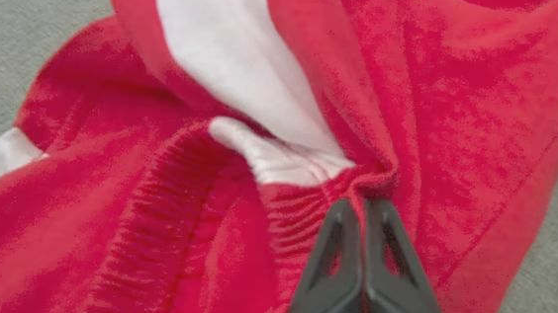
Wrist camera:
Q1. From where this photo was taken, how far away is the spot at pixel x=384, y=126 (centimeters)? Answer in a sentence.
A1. From the lens, the spot at pixel x=384, y=126 is about 10.7 cm away.

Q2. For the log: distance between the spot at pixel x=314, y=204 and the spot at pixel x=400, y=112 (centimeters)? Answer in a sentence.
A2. The spot at pixel x=314, y=204 and the spot at pixel x=400, y=112 sit about 3.1 cm from each other.

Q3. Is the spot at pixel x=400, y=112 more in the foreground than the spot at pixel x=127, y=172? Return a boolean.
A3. true

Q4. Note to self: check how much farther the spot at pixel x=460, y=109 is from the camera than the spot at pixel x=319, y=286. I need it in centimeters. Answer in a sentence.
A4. The spot at pixel x=460, y=109 sits deeper in the scene than the spot at pixel x=319, y=286, by 4.1 cm.

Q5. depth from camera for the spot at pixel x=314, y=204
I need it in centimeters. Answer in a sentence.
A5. The spot at pixel x=314, y=204 has a depth from the camera of 11.0 cm.

